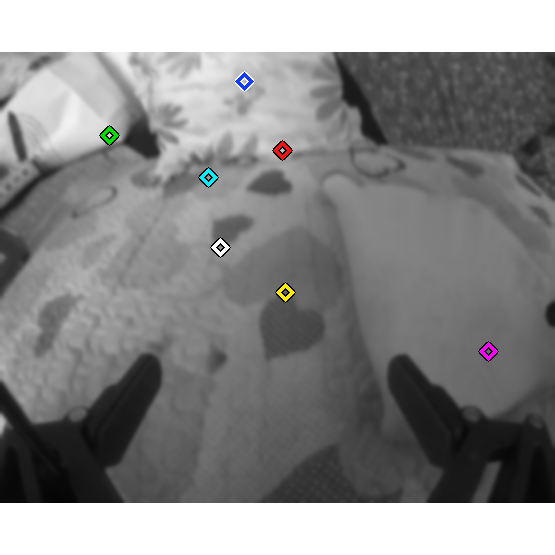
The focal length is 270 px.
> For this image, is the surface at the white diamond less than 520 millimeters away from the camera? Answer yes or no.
Yes.
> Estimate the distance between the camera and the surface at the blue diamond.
About 402 millimeters from the camera.
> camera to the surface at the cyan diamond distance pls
The camera is 437 millimeters from the surface at the cyan diamond.
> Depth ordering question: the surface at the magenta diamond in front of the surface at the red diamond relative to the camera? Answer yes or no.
Yes.
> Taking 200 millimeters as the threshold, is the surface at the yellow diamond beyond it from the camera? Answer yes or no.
Yes.
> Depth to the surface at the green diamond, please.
It's 517 millimeters away.
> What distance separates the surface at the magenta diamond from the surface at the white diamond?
It comes to 285 millimeters.
